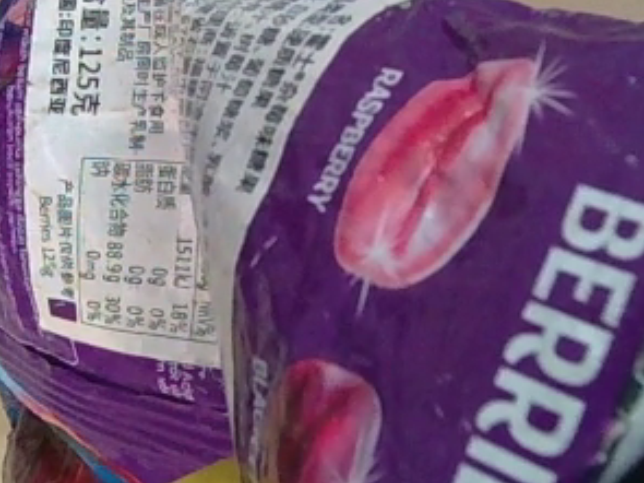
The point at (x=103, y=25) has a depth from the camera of 9.5 cm.
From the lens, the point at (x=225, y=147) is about 6.8 cm away.
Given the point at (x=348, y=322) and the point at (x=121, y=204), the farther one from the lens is the point at (x=121, y=204).
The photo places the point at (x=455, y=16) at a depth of 6.4 cm.
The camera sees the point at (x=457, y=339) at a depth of 5.1 cm.
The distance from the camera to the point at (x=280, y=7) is 7.5 cm.
